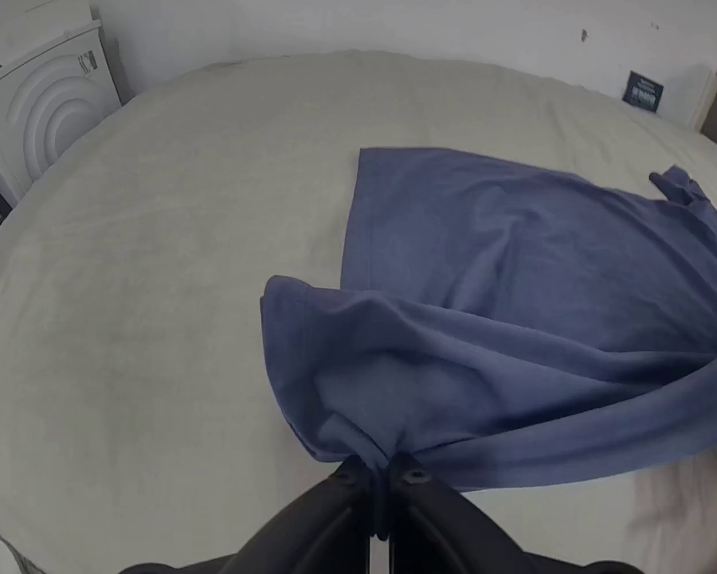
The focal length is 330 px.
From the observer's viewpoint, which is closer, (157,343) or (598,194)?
(157,343)

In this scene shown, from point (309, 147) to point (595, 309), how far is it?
1.130ft

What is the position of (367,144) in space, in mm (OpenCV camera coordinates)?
(9, -170, 367)

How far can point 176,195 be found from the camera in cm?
33.0

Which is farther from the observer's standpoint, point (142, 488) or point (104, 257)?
point (104, 257)

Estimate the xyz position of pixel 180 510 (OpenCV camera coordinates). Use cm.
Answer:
(-10.7, 12.6, 14.1)

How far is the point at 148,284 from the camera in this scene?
0.25 metres

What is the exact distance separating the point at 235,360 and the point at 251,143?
1.016 feet

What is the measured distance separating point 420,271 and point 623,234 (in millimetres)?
230

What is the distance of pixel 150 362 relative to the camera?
0.664 feet

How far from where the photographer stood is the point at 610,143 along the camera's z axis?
1.384ft

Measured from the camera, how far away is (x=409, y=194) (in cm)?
29.1

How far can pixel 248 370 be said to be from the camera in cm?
19.6

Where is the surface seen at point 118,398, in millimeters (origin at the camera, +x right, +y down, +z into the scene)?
(-174, 74, 185)

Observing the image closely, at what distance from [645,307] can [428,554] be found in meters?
0.27

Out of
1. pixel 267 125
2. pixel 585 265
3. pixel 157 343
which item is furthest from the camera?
pixel 267 125

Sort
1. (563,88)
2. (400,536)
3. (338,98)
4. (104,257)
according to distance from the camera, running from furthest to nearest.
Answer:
1. (563,88)
2. (338,98)
3. (104,257)
4. (400,536)

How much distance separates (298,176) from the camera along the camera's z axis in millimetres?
329

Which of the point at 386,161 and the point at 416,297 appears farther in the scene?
the point at 386,161

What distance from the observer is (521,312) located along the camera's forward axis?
20.7 cm

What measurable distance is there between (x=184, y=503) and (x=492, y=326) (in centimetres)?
21.2

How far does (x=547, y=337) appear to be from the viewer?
7.10 inches

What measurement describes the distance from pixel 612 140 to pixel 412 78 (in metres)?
0.40
